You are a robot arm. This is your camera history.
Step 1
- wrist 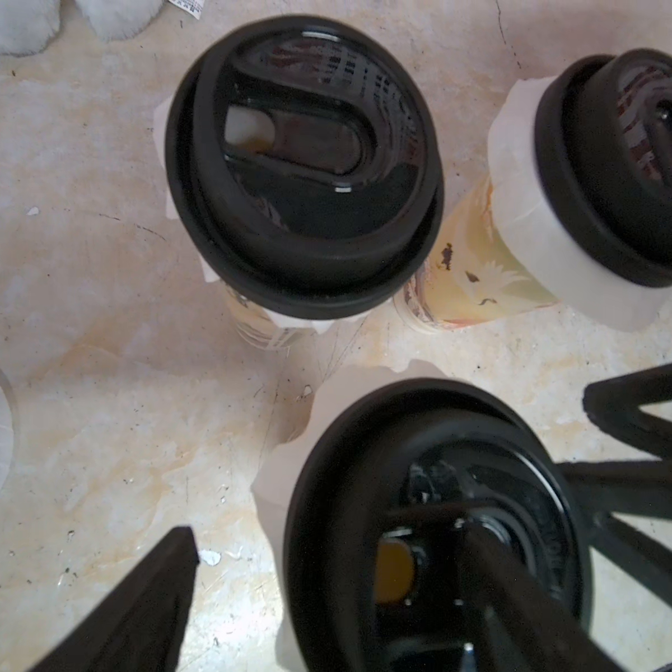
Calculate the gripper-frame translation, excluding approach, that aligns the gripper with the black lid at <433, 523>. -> Right 2.6 cm, up 1.0 cm.
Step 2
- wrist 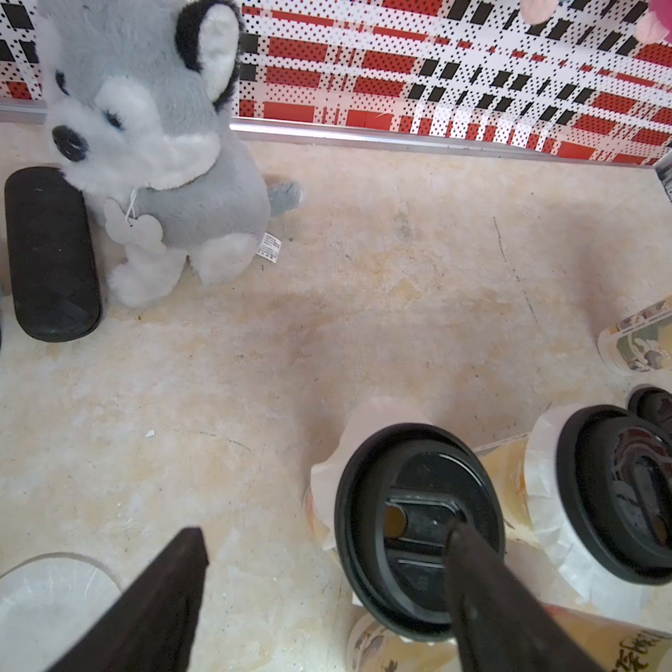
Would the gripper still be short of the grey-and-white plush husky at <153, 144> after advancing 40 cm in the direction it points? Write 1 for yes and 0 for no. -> 0
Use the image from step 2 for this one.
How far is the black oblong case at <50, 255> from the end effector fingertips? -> 34.3 cm.
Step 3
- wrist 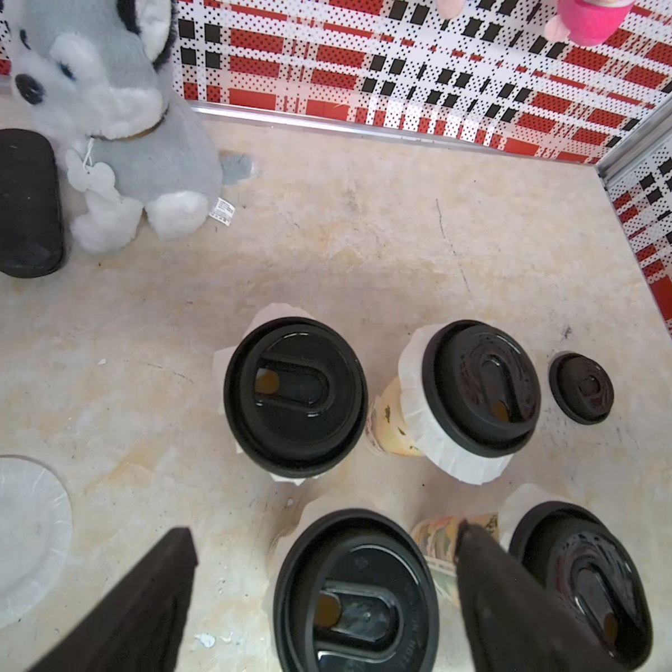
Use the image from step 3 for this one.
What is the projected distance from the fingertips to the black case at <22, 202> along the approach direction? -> 31.9 cm.
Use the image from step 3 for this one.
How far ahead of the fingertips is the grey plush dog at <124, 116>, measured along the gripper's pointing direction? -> 27.1 cm.
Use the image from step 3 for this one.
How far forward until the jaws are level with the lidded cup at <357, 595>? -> 4.9 cm.
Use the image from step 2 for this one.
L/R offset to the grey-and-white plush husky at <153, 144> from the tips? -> Left 10.3 cm.
